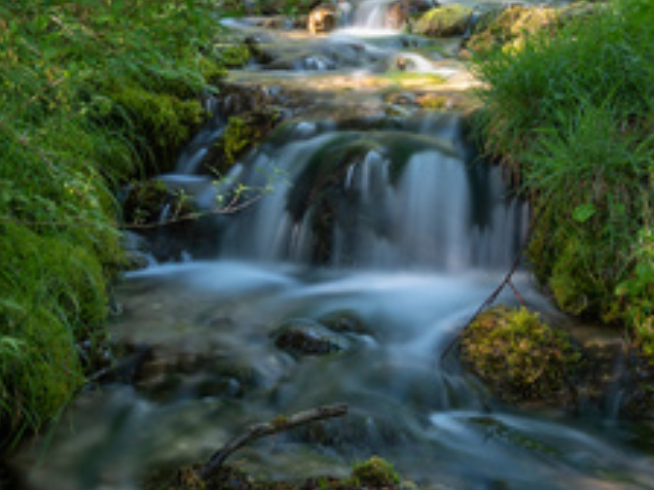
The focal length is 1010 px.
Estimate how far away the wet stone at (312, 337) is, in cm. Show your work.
Endpoints: (274, 345), (343, 345)
Real size ≈ 30.8 cm
Apparent size = 343 − 274 = 69 px
Distance = focal length × real size ÷ apparent size = 1010 × 30.8 ÷ 69 = 450.8 cm
